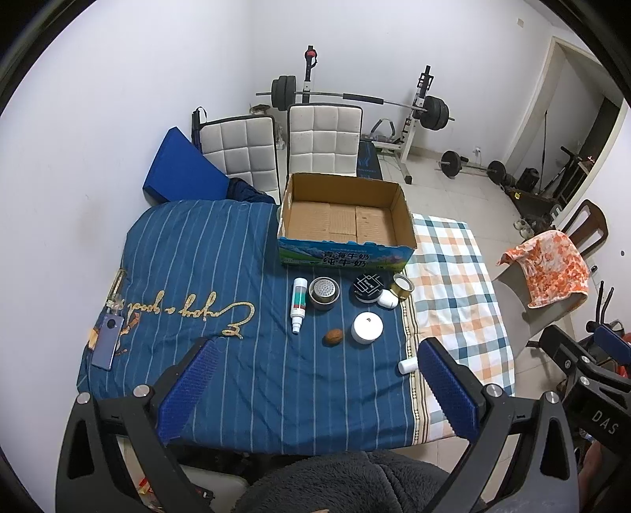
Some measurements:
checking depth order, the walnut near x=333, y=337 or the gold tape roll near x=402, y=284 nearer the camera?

the walnut

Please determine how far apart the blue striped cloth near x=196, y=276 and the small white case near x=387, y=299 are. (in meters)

0.492 meters

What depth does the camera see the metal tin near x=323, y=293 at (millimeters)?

542 millimeters

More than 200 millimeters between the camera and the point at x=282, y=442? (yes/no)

yes

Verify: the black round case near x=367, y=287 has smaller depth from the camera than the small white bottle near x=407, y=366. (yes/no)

no

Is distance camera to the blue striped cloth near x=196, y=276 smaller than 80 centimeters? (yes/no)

yes

